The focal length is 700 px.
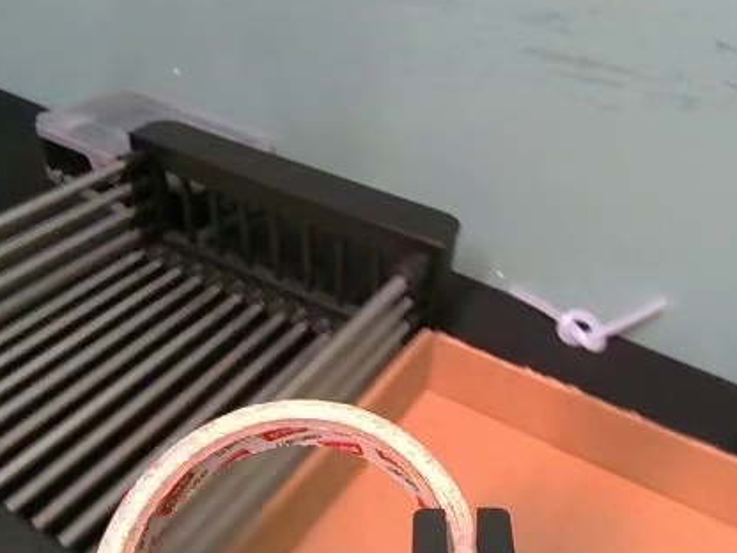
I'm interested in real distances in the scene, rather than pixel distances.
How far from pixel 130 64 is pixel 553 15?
0.371 meters

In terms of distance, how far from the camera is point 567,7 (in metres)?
0.357

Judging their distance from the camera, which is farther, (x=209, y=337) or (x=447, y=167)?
(x=447, y=167)

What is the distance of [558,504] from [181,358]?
21.4 centimetres

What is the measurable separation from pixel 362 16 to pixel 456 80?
73mm

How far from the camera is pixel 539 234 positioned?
429mm

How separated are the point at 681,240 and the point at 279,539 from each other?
262 mm

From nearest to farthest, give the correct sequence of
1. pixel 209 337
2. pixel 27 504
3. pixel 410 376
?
pixel 27 504 < pixel 410 376 < pixel 209 337

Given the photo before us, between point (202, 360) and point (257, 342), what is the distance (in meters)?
0.031

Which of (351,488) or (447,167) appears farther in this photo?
(447,167)

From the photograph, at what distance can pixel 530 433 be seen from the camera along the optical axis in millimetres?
354

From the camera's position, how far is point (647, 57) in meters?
0.343

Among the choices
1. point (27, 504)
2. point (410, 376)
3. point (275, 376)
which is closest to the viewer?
point (27, 504)

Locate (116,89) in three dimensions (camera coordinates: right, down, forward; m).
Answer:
(-0.212, -0.158, 0.622)

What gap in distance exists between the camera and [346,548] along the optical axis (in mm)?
299

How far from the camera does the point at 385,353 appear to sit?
342 millimetres

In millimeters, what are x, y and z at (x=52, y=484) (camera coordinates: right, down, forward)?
(-140, 93, 319)

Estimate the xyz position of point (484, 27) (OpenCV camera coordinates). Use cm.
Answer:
(6.5, -13.8, 39.0)

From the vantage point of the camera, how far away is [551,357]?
0.408 metres

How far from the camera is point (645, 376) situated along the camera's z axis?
1.299 ft

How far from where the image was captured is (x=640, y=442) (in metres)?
0.319

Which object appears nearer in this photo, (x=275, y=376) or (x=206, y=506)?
(x=206, y=506)

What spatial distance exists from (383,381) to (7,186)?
0.379 m
